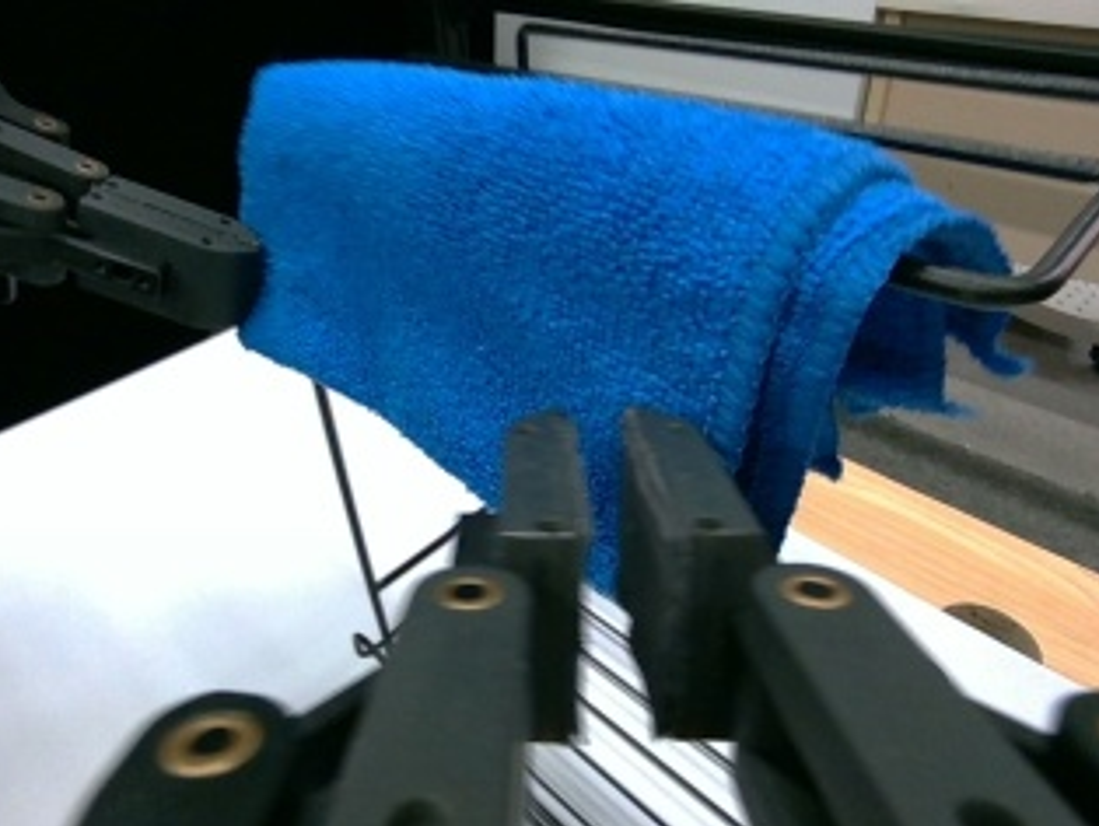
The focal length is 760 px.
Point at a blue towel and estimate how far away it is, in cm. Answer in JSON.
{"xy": [582, 250], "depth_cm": 11.2}
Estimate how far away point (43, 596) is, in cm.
40.9
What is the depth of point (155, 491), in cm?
47.2
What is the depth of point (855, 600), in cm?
6.6
